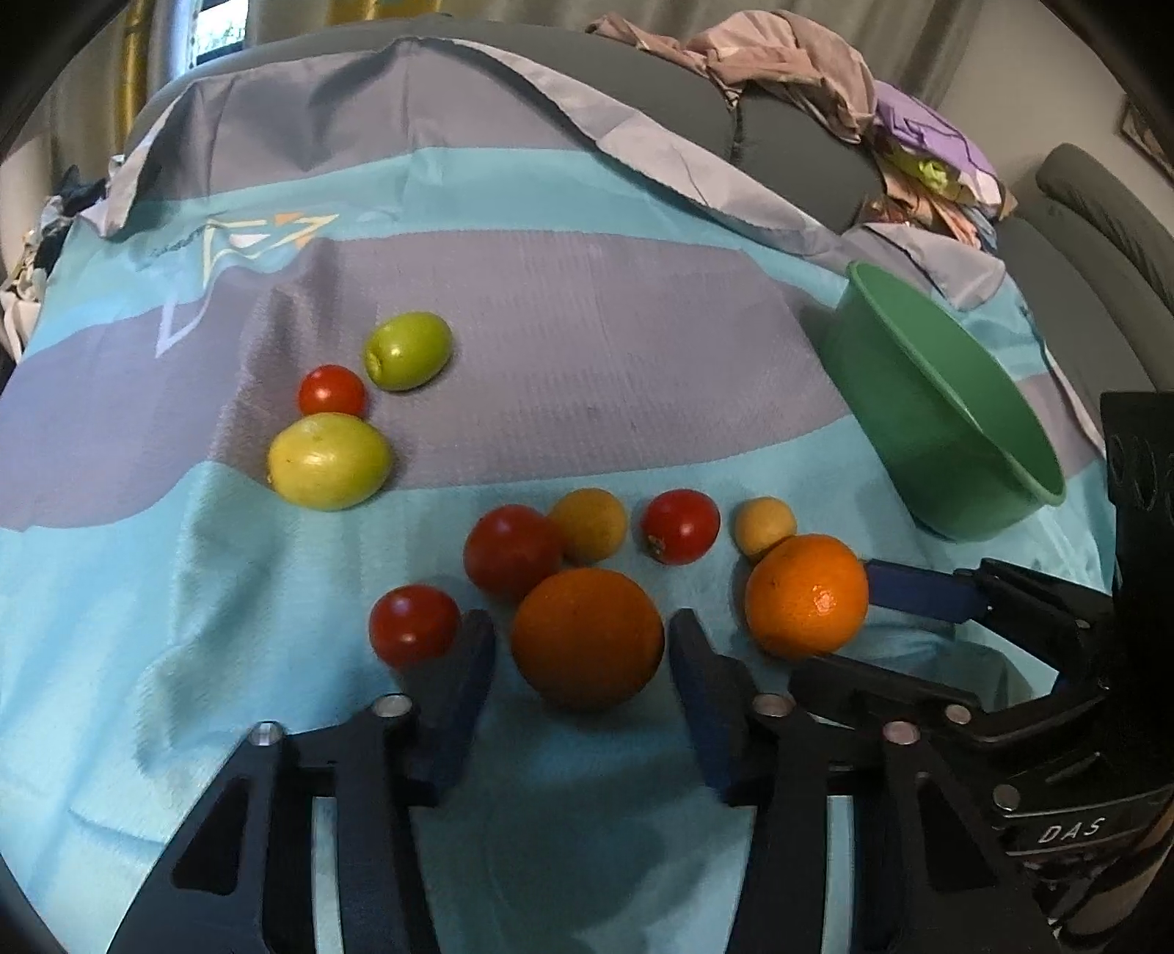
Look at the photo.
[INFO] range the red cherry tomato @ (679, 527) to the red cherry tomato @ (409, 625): 9.2 cm
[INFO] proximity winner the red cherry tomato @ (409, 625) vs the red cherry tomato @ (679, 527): The red cherry tomato @ (409, 625)
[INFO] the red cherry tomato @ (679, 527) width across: 2.9 cm
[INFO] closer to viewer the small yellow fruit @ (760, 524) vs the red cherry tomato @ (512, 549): The red cherry tomato
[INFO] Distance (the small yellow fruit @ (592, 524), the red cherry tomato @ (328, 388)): 11.5 cm
